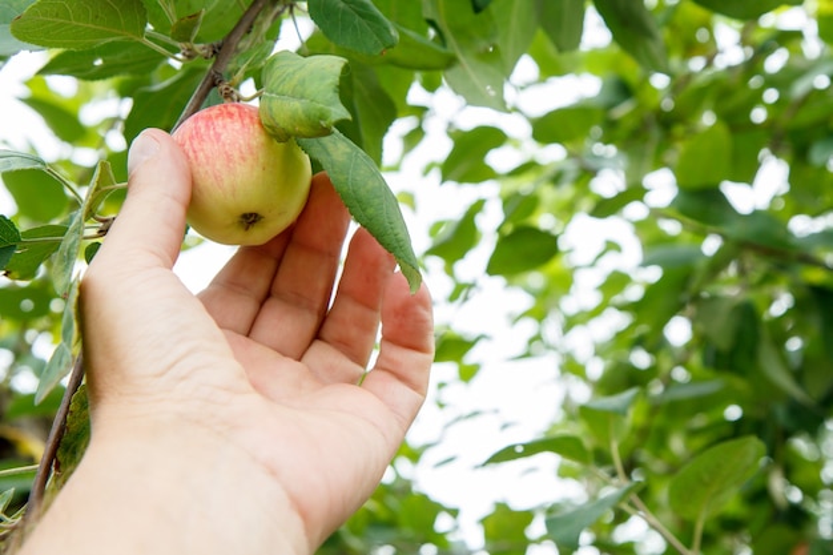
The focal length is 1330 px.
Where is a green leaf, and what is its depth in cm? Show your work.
Location: (366, 197)
Edges: (324, 137), (421, 281)
Size in the image = √((421 − 324)² + (281 − 137)²) = 174 px
Actual size ≈ 5.7 cm
Depth = focal length × actual size ÷ size in the image = 1330 × 5.7 ÷ 174 = 43.6 cm
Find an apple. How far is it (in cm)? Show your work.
Location: (241, 176)
Edges: (205, 108), (274, 236)
Size in the image = √((274 − 205)² + (236 − 108)²) = 145 px
Actual size ≈ 5.0 cm
Depth = focal length × actual size ÷ size in the image = 1330 × 5.0 ÷ 145 = 45.9 cm
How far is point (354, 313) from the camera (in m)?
0.533
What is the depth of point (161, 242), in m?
0.431
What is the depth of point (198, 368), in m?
0.426
